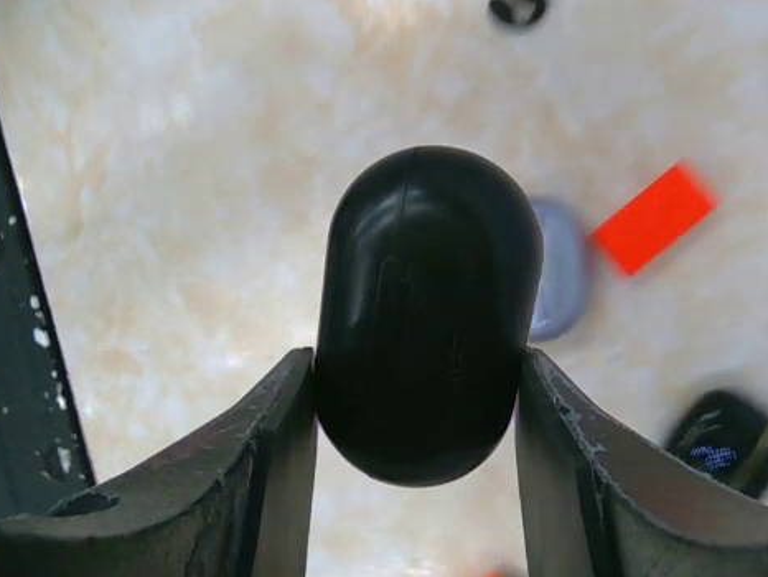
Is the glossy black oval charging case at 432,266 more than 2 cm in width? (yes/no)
Yes.

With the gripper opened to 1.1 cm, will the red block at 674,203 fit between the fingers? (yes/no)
No.

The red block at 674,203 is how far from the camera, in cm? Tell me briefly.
About 30.7 cm.

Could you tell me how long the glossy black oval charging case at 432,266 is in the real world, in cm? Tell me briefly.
around 6.4 cm

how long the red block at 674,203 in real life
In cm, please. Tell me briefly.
Best guess, 4.9 cm.

